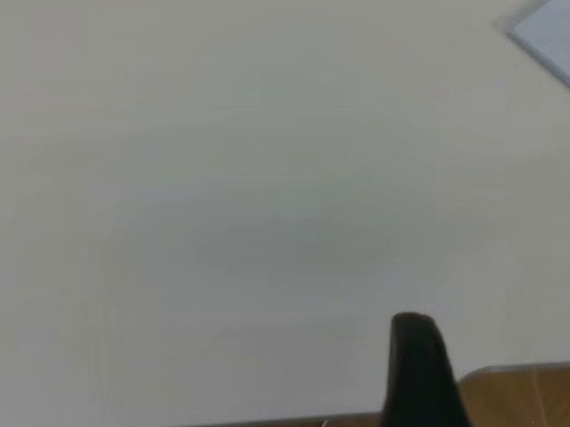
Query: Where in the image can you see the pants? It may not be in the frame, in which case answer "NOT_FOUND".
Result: NOT_FOUND
Query: I want the one farther from the camera, the point at (x=78, y=404) or the wooden floor located at (x=559, y=405). It may not be in the frame, in which case answer "NOT_FOUND".
Result: The wooden floor located at (x=559, y=405).
